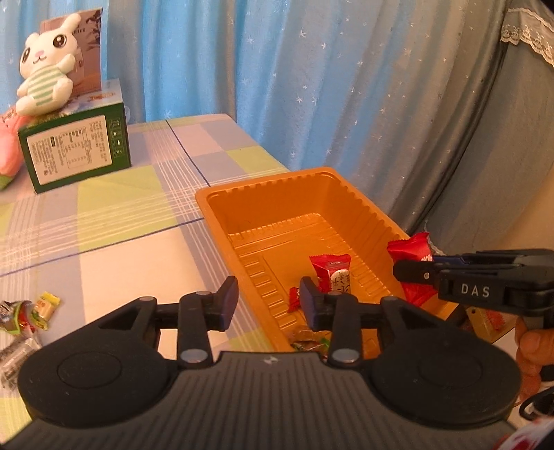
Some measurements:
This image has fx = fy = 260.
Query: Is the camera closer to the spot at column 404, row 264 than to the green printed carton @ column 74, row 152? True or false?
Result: True
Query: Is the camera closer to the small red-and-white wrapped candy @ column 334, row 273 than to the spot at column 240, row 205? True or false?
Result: True
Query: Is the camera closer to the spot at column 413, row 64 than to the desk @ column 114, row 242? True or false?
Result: False
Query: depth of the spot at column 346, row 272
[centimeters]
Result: 26.3cm
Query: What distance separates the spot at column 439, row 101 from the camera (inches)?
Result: 28.3in
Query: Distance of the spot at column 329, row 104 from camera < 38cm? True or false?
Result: False
